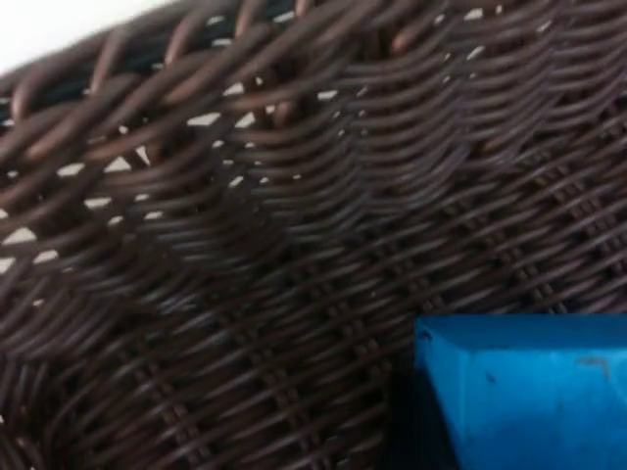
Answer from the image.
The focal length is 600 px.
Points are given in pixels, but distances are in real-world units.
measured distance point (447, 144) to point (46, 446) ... 11.2 cm
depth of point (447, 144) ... 14.1 cm
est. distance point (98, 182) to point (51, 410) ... 6.0 cm
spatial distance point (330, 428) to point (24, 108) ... 9.1 cm
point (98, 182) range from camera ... 10.6 cm
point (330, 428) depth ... 13.8 cm
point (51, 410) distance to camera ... 13.5 cm
